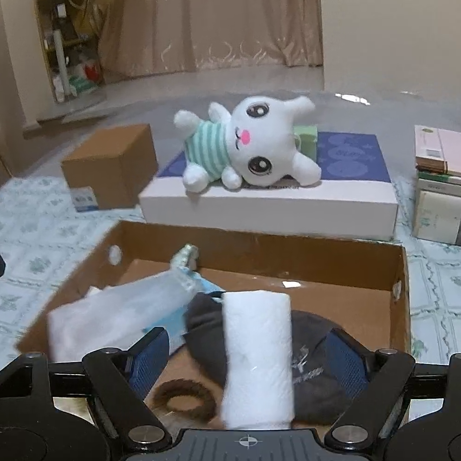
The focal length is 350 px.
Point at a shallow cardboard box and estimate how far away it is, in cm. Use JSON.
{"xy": [262, 250], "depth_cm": 37.9}
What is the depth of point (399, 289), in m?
0.313
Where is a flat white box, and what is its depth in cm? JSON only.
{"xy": [272, 204], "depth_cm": 44.4}
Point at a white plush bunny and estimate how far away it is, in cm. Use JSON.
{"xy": [249, 148], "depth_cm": 42.3}
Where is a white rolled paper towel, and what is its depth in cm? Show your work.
Pixel: (258, 357)
Opposite edges: (226, 360), (291, 360)
Apparent size = 291 − 226 = 65 px
Physical size ≈ 5.1 cm
Distance from the camera = focal length × physical size ÷ apparent size = 350 × 5.1 ÷ 65 = 27.5 cm
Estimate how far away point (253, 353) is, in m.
0.257
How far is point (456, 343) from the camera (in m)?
0.294
